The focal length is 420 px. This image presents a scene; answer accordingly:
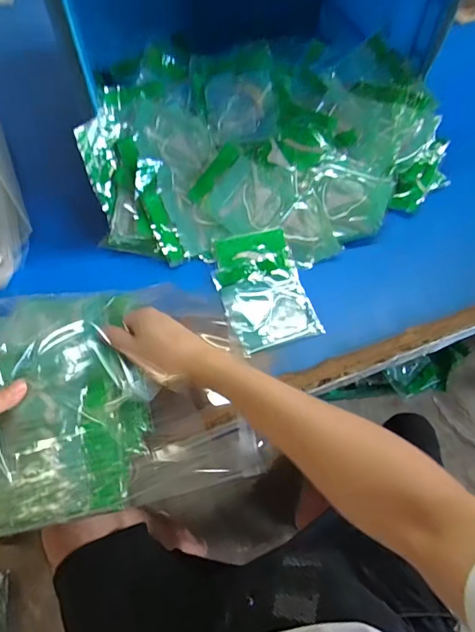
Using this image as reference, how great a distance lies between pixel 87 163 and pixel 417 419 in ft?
2.229

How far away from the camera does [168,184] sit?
0.600 m

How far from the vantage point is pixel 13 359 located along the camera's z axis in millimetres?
433

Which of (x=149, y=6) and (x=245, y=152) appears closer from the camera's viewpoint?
(x=245, y=152)

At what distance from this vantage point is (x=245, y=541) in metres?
1.064

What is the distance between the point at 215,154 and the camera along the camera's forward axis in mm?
614

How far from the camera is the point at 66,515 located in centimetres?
38.8

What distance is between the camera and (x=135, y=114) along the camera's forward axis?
1.957 ft

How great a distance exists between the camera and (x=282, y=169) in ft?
2.035

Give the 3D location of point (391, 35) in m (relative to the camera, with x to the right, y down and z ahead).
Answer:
(0.263, -0.482, 0.718)

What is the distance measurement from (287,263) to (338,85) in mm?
303

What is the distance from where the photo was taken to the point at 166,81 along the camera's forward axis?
2.030 ft

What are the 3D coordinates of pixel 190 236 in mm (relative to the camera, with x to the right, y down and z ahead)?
(-67, -114, 602)

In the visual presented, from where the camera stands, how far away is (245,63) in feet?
2.074

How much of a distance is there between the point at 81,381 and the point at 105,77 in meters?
0.495

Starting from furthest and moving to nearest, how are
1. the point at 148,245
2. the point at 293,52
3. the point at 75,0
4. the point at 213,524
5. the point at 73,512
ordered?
the point at 213,524
the point at 75,0
the point at 293,52
the point at 148,245
the point at 73,512

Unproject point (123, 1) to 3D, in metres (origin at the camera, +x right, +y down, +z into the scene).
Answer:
(-0.226, -0.620, 0.824)

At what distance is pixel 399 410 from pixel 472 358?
10.23 inches

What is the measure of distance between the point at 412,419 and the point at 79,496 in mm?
590

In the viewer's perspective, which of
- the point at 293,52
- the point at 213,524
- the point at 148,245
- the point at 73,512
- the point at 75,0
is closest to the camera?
the point at 73,512

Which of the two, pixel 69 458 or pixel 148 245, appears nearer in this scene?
pixel 69 458

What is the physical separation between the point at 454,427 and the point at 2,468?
1211mm

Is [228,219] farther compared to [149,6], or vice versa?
[149,6]
